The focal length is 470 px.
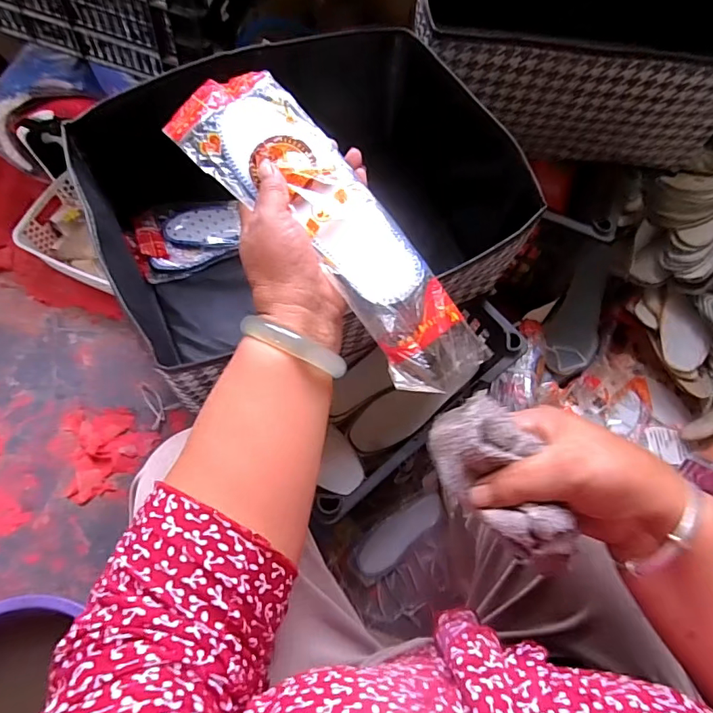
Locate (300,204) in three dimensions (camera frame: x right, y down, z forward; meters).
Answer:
(-0.040, -0.108, 0.339)

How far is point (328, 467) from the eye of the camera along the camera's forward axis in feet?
1.914

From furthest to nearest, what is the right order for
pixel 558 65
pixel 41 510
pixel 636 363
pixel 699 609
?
pixel 636 363 → pixel 41 510 → pixel 558 65 → pixel 699 609

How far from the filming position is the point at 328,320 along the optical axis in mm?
316

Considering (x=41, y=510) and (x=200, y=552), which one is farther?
(x=41, y=510)

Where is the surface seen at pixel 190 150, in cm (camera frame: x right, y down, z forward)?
(-11.8, -14.7, 33.8)

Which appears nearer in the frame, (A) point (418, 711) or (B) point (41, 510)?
(A) point (418, 711)

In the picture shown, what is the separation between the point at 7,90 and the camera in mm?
810

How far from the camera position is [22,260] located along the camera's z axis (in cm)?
92.0

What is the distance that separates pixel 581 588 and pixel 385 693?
0.590ft

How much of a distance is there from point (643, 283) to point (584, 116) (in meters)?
0.325

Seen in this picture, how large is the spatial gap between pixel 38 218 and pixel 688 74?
104.4 cm

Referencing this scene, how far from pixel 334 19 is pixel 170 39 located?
0.399 m

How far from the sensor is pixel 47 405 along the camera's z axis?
829 millimetres

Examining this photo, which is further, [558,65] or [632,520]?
[558,65]

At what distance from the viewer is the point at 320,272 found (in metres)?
0.316

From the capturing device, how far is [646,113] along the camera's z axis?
2.079ft

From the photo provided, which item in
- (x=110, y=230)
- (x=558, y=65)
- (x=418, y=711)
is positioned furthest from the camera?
(x=558, y=65)

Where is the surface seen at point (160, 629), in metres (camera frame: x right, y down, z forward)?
(-0.099, 0.137, 0.239)

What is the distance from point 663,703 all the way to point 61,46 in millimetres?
1018

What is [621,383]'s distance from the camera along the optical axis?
85.8cm

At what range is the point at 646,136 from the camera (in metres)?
0.670

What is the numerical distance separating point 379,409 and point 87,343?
0.570 metres
